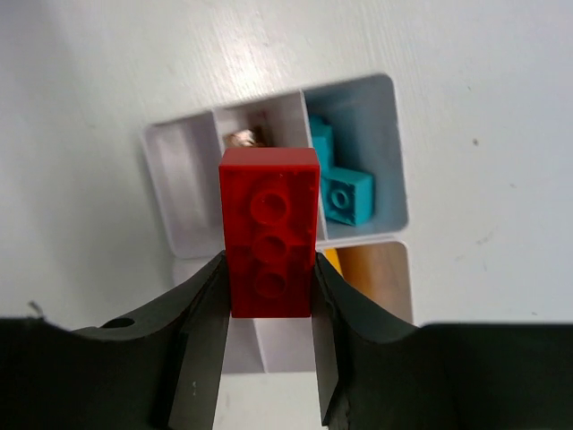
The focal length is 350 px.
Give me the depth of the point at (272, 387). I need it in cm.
Roughly 36.7 cm.
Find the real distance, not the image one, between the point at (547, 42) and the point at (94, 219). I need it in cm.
roughly 48.3 cm
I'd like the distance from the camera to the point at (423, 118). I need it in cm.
That's 35.1 cm.
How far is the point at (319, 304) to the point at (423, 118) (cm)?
Best guess: 30.5 cm.
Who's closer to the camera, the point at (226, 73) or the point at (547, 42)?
The point at (226, 73) is in front.
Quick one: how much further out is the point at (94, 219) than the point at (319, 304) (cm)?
Just about 18.9 cm.
